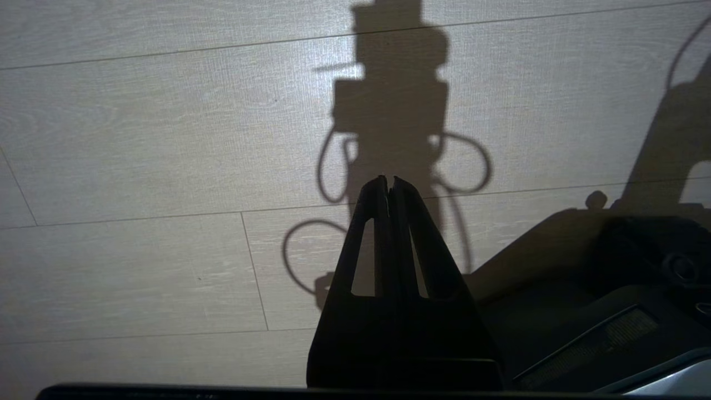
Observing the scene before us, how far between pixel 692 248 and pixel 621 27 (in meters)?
0.236

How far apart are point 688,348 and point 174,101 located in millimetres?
515

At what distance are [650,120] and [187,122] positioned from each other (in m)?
0.536

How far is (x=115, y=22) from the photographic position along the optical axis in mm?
387

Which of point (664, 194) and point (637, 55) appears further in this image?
point (664, 194)

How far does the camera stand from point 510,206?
45.4cm

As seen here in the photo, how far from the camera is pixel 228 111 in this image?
41.8cm

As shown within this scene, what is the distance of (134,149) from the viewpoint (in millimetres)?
439

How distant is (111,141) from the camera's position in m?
0.436

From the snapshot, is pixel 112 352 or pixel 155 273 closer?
pixel 155 273

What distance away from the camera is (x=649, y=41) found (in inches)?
14.99

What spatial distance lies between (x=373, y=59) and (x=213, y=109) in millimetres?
192

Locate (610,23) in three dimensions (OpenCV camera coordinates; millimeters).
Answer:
(266, -190, 375)

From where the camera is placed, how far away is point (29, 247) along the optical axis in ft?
1.637

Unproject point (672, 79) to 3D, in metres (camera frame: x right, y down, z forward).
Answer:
(0.347, -0.139, 0.394)

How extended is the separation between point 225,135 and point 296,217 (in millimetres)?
131

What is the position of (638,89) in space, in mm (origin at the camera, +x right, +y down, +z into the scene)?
(314, -129, 399)

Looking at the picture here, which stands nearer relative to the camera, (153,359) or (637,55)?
(637,55)

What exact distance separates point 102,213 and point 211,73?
245mm

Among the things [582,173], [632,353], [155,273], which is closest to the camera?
[632,353]

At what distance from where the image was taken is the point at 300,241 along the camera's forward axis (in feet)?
1.570

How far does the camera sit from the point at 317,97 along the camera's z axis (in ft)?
1.348

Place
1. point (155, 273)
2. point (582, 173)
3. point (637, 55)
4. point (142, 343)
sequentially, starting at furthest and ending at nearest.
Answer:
1. point (142, 343)
2. point (155, 273)
3. point (582, 173)
4. point (637, 55)
